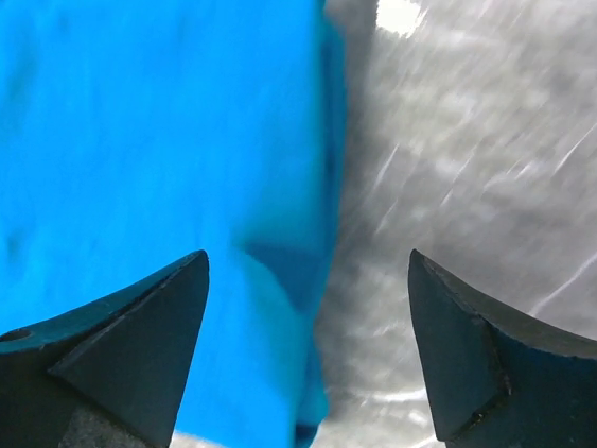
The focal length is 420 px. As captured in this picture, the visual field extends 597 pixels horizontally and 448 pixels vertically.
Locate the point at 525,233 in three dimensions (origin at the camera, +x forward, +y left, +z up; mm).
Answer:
(139, -78, -3)

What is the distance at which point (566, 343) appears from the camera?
6.9cm

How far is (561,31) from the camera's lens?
0.372 ft

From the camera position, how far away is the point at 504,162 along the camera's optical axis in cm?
13.3

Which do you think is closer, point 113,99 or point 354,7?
point 354,7

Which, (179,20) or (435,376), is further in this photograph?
(179,20)

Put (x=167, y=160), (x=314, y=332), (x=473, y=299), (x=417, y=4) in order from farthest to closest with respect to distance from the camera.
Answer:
(x=314, y=332)
(x=167, y=160)
(x=417, y=4)
(x=473, y=299)

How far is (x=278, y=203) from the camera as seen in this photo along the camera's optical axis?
0.14 m

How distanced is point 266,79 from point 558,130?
91mm

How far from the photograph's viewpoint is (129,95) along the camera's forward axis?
15.6 cm

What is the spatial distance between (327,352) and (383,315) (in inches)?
1.45

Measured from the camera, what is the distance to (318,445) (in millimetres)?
222

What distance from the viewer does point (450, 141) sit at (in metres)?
0.14

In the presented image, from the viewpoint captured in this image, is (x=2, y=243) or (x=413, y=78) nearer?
(x=413, y=78)

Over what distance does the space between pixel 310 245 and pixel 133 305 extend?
0.218ft

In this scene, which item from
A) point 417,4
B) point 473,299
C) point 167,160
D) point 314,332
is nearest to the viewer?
point 473,299

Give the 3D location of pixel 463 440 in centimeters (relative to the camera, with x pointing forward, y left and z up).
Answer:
(9.0, -3.6, -4.7)

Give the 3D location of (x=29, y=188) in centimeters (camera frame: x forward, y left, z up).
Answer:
(19.5, 12.3, 1.6)

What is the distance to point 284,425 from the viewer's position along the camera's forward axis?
0.549ft

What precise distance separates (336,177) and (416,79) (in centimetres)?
4.2

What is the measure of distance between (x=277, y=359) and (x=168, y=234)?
0.07 m

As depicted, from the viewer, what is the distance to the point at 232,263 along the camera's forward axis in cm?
16.4
